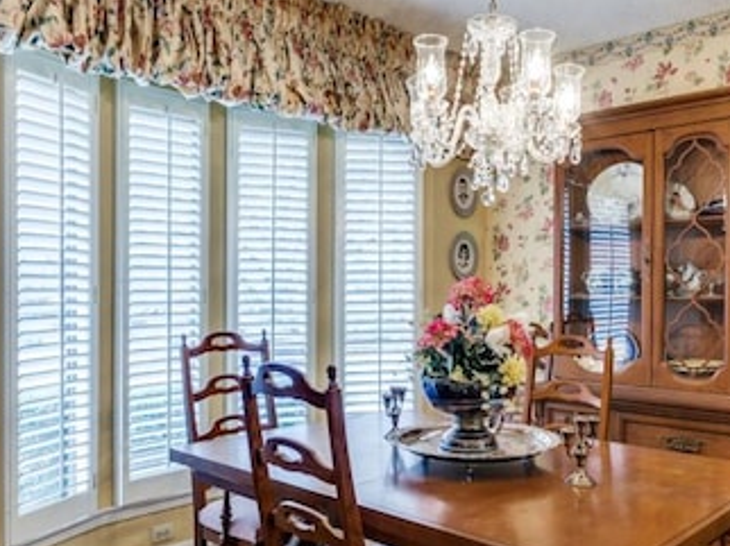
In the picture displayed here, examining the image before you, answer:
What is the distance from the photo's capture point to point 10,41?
2.54 m

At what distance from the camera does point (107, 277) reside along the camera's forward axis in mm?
3115

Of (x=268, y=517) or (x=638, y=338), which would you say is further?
(x=638, y=338)

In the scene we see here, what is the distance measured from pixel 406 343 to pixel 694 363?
1561 millimetres

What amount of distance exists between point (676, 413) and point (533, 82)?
5.15ft

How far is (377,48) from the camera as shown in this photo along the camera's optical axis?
11.9 feet

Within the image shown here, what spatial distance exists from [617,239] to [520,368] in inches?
63.2

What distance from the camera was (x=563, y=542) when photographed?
4.47 ft

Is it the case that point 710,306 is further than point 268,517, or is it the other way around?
point 710,306

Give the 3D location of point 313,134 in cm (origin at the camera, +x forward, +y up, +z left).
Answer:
(367, 70, 24)

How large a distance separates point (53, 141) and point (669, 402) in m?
2.73

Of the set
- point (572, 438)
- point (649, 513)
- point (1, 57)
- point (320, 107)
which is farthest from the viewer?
point (320, 107)

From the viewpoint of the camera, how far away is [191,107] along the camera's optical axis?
333 cm

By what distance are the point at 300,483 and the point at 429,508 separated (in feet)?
1.23

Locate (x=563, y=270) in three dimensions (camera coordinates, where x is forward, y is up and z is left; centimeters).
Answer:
(349, 1, -103)

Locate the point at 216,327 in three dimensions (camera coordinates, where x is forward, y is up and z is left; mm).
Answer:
(3398, -267, 688)

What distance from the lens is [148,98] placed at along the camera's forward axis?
3210 mm

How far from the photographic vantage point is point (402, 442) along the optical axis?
219 cm

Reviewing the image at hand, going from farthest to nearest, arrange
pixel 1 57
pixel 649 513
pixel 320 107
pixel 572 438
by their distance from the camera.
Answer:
pixel 320 107 → pixel 1 57 → pixel 572 438 → pixel 649 513

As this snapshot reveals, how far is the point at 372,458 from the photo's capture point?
83.4 inches

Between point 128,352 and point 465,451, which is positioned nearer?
point 465,451

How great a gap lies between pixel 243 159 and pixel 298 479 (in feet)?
6.48

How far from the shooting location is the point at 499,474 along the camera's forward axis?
1.91 meters
